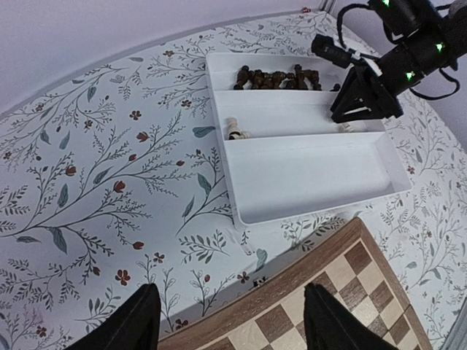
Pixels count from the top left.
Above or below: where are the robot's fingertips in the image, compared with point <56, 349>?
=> Above.
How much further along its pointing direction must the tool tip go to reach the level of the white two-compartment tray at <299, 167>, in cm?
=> 23.1 cm.
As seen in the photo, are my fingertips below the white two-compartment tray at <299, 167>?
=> Yes.
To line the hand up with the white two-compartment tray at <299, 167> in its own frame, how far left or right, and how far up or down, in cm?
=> 8.9 cm right; 4.6 cm down.
